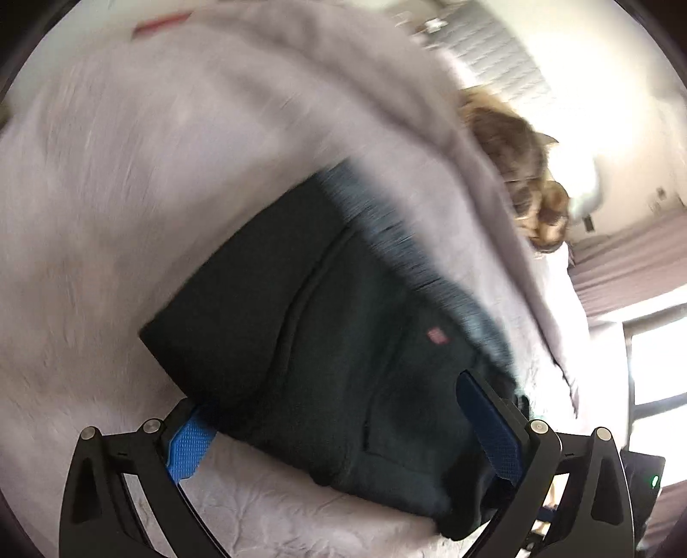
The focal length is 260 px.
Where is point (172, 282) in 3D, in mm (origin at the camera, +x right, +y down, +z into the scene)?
(-78, -5, 103)

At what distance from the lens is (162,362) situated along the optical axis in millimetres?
91

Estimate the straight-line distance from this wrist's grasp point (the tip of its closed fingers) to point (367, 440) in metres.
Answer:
0.054

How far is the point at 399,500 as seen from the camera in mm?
141

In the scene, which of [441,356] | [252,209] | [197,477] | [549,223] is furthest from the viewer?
[549,223]

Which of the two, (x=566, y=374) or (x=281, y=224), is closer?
(x=281, y=224)

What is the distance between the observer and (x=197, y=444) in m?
0.074

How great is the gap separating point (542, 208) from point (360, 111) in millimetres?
422

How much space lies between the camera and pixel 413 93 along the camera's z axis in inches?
9.66

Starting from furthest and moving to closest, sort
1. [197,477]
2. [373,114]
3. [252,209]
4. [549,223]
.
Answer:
[549,223] > [373,114] > [252,209] > [197,477]

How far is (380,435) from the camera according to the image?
14.6cm

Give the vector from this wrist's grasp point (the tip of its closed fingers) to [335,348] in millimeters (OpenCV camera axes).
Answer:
(-4, -7, 5)

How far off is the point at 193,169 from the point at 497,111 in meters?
0.493

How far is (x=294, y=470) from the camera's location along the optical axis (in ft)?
0.390

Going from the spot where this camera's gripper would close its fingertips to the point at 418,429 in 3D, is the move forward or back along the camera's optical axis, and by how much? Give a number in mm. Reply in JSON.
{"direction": "forward", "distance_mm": 35}

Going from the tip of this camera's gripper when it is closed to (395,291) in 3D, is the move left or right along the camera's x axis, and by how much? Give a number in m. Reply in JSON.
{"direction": "right", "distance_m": 0.033}

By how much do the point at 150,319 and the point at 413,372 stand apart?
0.512ft

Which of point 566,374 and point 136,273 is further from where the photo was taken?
point 566,374

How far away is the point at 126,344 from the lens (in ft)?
0.277

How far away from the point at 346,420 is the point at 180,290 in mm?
106

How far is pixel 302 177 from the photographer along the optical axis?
6.31 inches

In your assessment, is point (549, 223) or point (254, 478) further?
point (549, 223)

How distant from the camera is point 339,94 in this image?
20.8 cm

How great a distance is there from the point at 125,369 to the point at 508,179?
1.623 ft

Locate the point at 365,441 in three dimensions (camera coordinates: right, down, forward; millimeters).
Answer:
(12, 86, 138)

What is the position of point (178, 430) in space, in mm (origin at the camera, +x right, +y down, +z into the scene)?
(-53, 44, 65)

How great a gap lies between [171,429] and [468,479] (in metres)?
0.243
